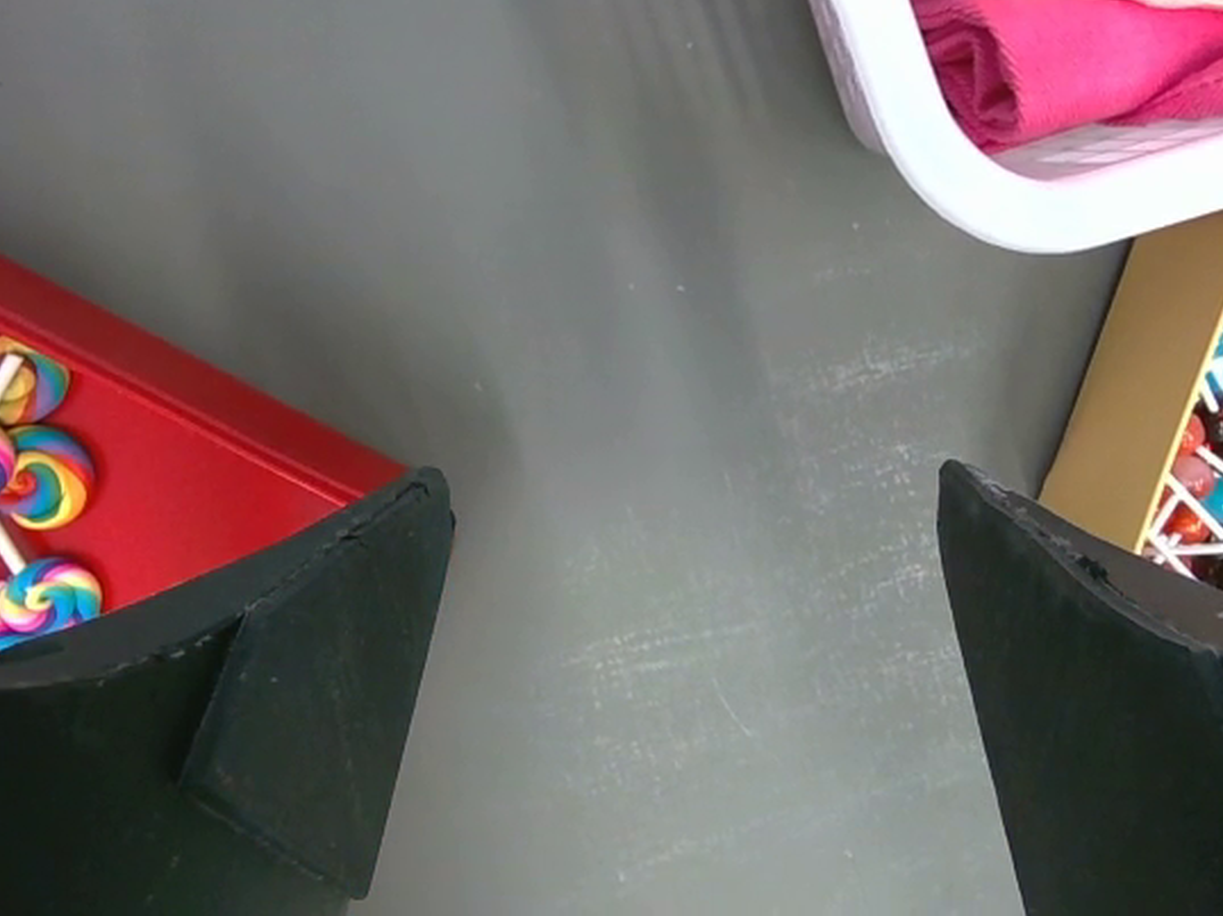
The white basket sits 17.6 centimetres from the camera.
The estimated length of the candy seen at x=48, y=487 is 2.6 centimetres.
